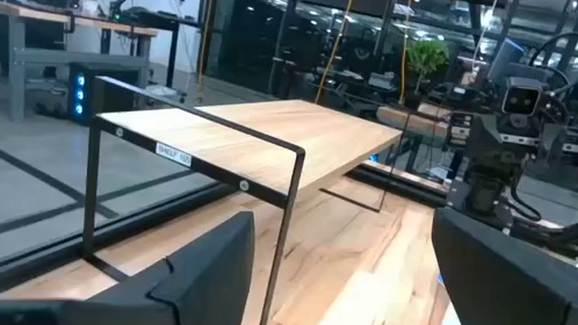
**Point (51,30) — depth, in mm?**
That's 3364mm.

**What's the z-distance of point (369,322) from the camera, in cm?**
Somewhere near 37.6cm.

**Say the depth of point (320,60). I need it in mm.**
Approximately 4118mm.

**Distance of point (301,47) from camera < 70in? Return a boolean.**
False

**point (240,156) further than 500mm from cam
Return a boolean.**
False

